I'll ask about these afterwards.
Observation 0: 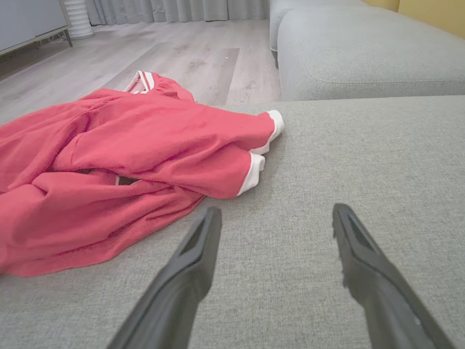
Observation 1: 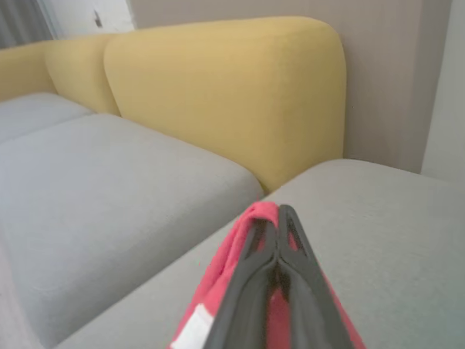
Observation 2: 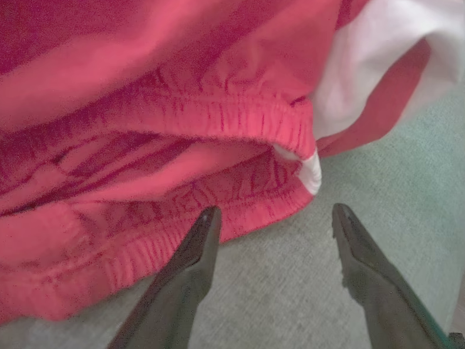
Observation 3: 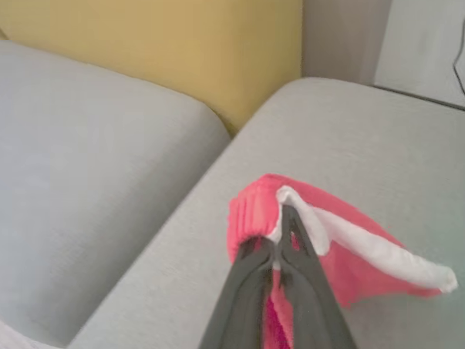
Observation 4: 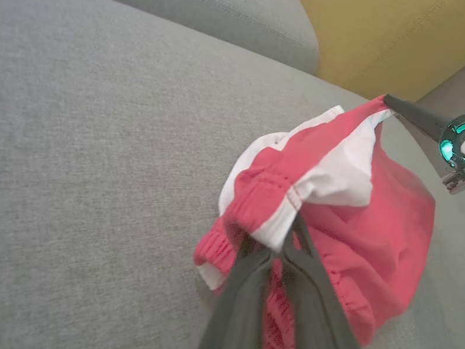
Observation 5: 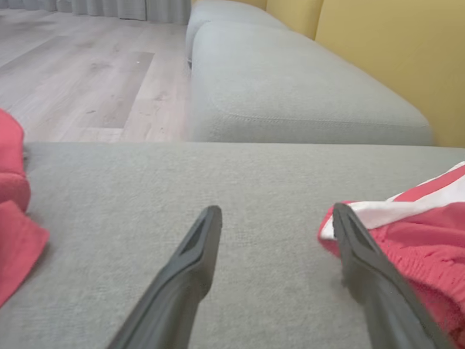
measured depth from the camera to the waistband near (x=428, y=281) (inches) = 5.5
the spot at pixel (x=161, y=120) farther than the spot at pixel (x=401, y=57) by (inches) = 18.4
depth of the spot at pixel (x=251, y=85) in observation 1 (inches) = 28.7
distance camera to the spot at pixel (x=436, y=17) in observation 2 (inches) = 2.9
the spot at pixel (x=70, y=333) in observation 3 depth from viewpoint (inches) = 20.3
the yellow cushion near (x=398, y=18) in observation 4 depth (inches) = 22.0
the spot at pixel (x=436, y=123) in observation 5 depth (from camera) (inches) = 26.7
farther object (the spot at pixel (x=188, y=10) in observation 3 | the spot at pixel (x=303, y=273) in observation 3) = spot at pixel (x=188, y=10) in observation 3
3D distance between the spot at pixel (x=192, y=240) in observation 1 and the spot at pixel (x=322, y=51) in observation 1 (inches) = 21.9
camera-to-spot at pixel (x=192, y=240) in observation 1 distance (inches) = 26.1
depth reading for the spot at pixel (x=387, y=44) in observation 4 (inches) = 23.1
